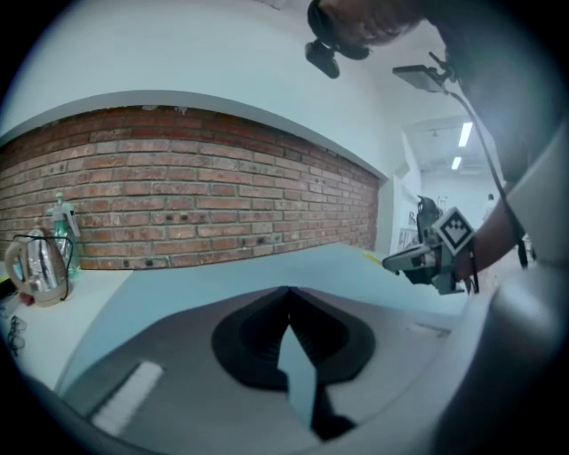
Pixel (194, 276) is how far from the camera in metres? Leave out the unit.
0.409
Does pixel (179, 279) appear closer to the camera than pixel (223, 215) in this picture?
yep
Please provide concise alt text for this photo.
A fisheye view from a gripper shows its dark jaws before a light blue surface, with a red brick wall behind and a person wearing a device on the right.
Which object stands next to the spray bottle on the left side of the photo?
A kettle stands next to the spray bottle.
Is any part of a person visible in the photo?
Yes, part of a person is visible on the right side of the photo.
